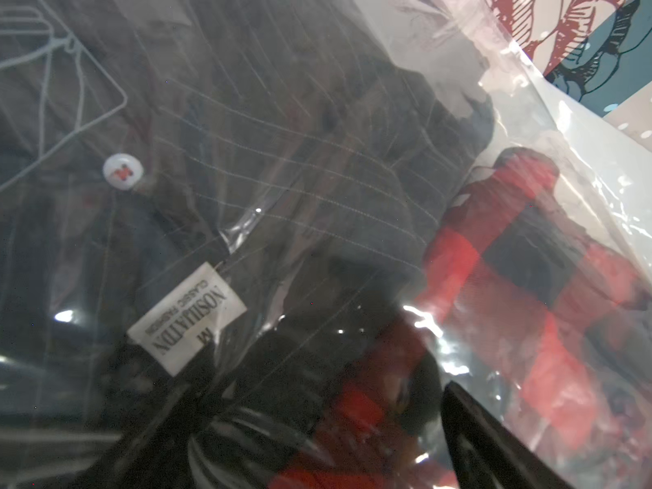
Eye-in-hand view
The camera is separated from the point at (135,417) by 7.8 cm.
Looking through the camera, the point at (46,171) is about 7.4 cm away.
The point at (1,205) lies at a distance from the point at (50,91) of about 3.5 cm.
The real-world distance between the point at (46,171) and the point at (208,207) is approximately 4.4 cm.
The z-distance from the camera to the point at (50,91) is 7.8 cm.
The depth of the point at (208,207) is 9.1 cm.
